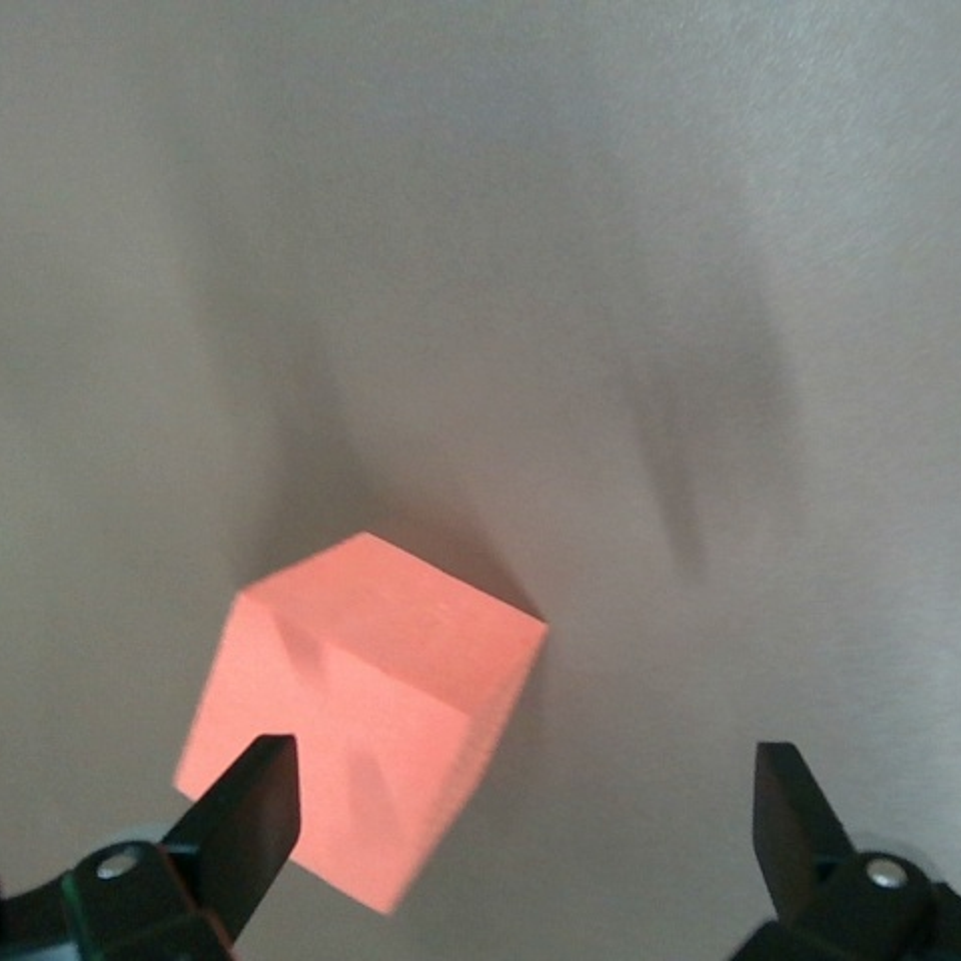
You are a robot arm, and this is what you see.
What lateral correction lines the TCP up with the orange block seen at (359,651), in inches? Left by 1.5 inches
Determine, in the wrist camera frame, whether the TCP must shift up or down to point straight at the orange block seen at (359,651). Up
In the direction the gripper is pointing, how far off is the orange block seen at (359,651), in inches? 0.6 inches
